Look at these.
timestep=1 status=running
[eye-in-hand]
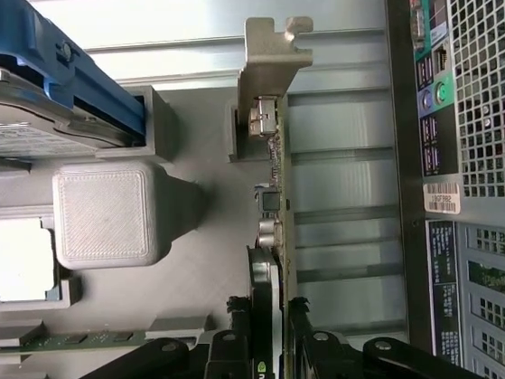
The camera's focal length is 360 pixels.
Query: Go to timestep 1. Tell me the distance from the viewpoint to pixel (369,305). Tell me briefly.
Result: Roughly 0.238 meters from the viewpoint.
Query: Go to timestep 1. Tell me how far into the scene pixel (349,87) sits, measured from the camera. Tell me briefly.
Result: 0.240 meters or so.
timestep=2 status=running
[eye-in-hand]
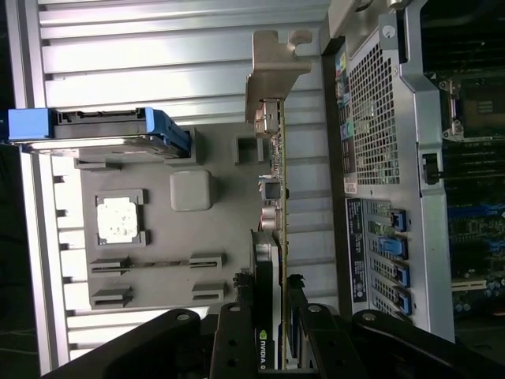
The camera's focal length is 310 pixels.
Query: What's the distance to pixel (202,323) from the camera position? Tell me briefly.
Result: About 0.106 meters.
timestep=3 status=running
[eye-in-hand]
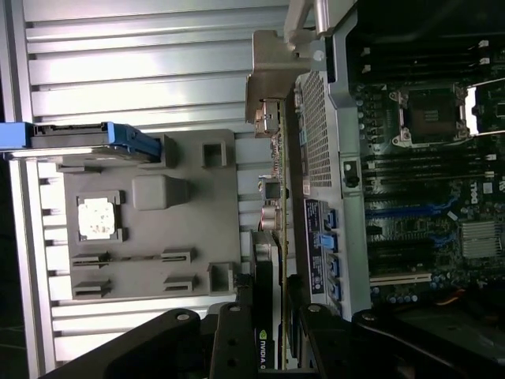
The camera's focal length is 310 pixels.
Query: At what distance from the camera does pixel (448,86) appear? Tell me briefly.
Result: 0.379 meters, roughly.
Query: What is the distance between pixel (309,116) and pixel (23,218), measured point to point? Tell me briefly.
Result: Approximately 0.378 meters.
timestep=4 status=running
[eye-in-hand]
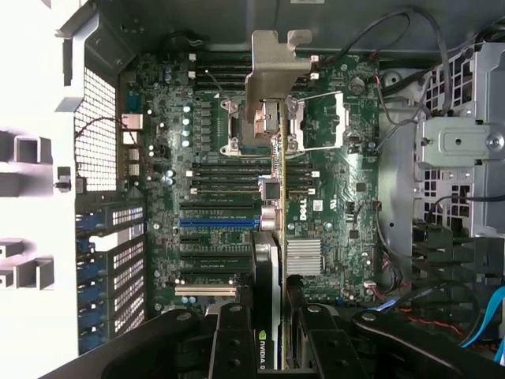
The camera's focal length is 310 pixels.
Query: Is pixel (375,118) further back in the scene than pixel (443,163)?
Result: Yep
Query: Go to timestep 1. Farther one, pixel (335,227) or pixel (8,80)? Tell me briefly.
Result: Pixel (335,227) is further.
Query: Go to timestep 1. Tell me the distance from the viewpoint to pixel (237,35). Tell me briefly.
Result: Pixel (237,35) sits about 0.239 meters away.
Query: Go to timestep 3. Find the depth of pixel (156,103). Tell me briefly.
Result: Looks like 0.396 meters.
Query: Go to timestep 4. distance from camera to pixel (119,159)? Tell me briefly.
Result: Close to 0.346 meters.
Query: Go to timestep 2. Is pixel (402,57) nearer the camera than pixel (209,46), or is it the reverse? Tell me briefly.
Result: Pretty sure it's pixel (402,57).
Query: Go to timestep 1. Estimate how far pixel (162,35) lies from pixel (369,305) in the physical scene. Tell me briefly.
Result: Around 0.230 meters.
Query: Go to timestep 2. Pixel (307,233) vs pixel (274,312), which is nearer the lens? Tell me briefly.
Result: Pixel (274,312), by the look of it.
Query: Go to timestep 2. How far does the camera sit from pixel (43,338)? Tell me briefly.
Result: That's 0.366 meters.
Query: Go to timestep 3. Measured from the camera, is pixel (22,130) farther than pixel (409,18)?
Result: Nope
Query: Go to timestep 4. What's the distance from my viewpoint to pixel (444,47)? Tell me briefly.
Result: Somewhere near 0.296 meters.
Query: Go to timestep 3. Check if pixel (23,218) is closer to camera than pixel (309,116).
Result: Nope
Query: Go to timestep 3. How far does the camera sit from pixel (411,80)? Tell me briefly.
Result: Looks like 0.379 meters.
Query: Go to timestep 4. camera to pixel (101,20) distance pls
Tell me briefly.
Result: 0.247 meters.
